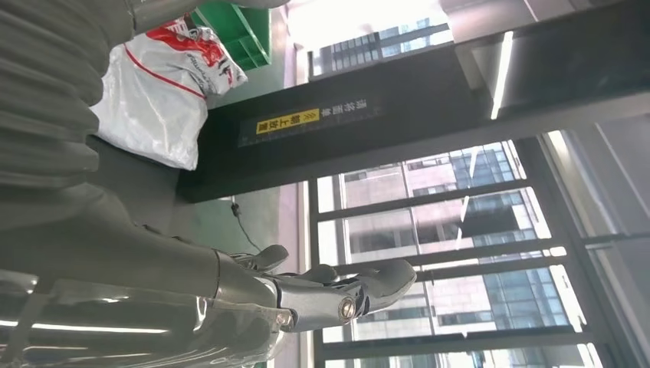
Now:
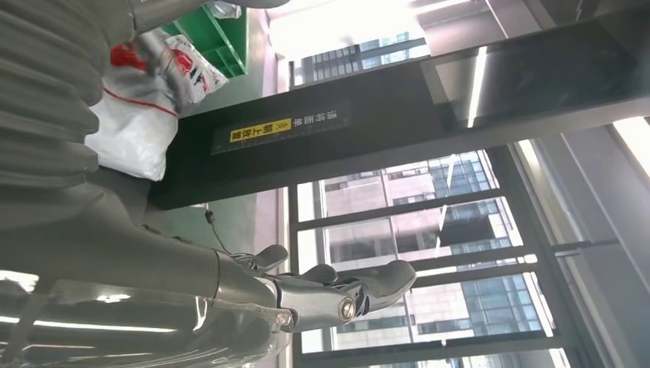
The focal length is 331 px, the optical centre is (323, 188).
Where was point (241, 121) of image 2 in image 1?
[267, 112]
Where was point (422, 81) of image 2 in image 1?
[457, 67]
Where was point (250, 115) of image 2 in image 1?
[275, 106]
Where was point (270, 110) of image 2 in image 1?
[295, 100]
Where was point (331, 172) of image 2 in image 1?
[360, 164]
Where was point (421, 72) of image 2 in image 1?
[456, 57]
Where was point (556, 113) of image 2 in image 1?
[608, 99]
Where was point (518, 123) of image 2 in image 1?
[564, 111]
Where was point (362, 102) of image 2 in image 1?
[393, 90]
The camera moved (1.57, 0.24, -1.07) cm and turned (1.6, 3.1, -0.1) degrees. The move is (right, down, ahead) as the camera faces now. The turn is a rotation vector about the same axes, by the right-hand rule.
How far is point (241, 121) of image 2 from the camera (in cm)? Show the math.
Match in image 1: (267, 112)
Lens distortion: small
Corrected for the turn = (267, 112) rotated by (-1.6, -3.1, 0.1) degrees = (249, 121)
Parallax in x = 249 − 241 = 8 px, too small to triangulate
Estimated depth ≈ 51.3 cm
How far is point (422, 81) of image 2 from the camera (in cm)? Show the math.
Match in image 1: (457, 67)
Lens distortion: small
Corrected for the turn = (457, 67) rotated by (-1.6, -3.1, 0.1) degrees = (436, 80)
Parallax in x = 436 − 422 = 14 px
Pixels from centre = 436 − 323 = 113 px
Depth = (focal length × move right − pixels from centre × move ahead) ÷ parallax = (331 × 1.57 − 113 × (-1.07)) ÷ 14 = (519.67 − (-120.91)) ÷ 14 = 640.58 ÷ 14 = 45.8 cm
